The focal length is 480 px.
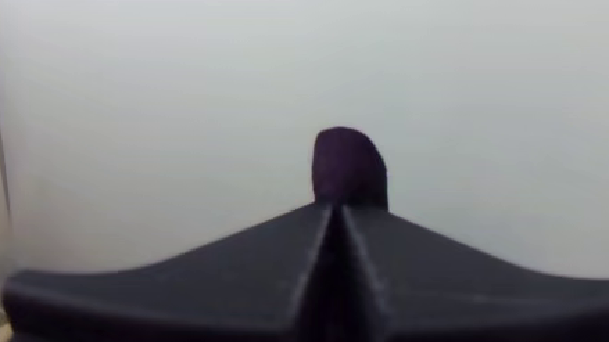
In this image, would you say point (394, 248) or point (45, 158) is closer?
point (394, 248)

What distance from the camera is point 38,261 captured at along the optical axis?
1.027 metres

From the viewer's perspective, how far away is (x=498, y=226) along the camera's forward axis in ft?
1.738

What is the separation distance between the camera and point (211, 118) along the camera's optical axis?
658mm

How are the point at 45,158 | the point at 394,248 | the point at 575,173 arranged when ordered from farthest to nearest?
the point at 45,158
the point at 575,173
the point at 394,248

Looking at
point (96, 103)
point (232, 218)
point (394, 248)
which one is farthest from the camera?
point (96, 103)

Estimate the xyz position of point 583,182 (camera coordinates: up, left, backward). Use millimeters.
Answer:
(-24, -310, -471)

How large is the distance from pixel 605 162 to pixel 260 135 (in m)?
0.431

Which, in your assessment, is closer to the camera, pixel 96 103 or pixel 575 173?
pixel 575 173

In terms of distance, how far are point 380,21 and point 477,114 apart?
15.2cm

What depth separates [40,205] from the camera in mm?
946

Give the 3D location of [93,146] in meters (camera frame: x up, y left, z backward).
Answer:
(0.032, 0.377, -0.795)

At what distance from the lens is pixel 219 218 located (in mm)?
705

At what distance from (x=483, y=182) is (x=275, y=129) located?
0.269 meters

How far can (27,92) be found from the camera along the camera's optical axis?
0.861 m

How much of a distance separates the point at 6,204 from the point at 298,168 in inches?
34.26

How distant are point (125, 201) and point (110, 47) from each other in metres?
0.264

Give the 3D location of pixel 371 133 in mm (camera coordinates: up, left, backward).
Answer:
(44, -79, -562)

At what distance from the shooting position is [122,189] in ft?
2.588

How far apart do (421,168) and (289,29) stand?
23.2cm

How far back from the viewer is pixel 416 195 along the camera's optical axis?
56.2 cm

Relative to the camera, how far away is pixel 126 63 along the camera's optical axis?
0.703 m

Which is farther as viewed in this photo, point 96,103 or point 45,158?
point 45,158
